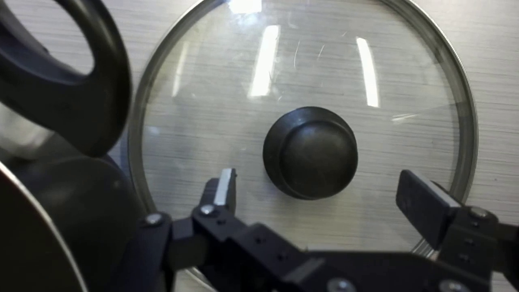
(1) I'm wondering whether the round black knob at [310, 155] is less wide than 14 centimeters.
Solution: yes
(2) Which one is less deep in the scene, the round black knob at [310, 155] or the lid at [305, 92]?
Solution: the round black knob
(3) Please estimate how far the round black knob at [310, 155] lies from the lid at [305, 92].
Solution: 6.7 centimeters
